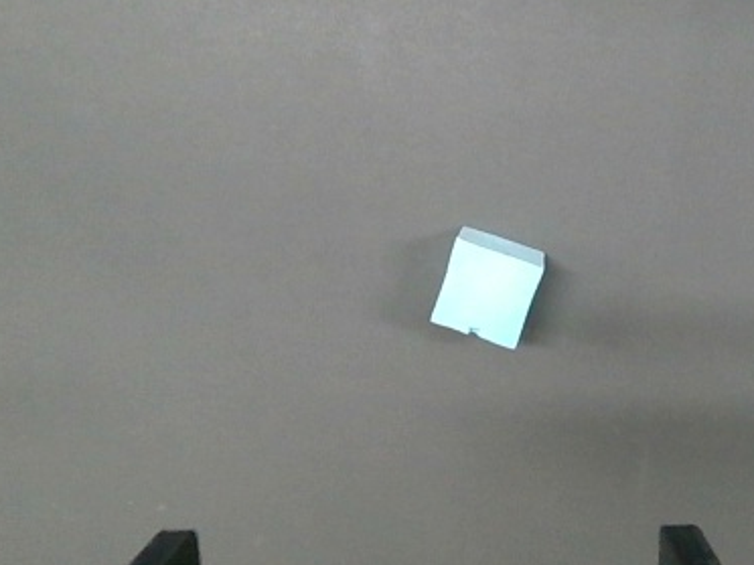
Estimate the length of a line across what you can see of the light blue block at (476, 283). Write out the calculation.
Real span ~ 5.8 cm
Edges: (446, 273), (529, 301)
Apparent span = sqrt((529 - 446)**2 + (301 - 273)**2) = 88 px
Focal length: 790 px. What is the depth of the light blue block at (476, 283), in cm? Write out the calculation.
Distance from the camera = focal length * real span / apparent span = 790 * 5.8 / 88 = 52.1 cm
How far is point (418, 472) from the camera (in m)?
0.609
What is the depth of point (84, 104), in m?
0.562
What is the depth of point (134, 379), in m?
0.606
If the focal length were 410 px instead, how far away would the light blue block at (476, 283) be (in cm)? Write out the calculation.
Distance from the camera = focal length * real span / apparent span = 410 * 5.8 / 88 = 27.0 cm
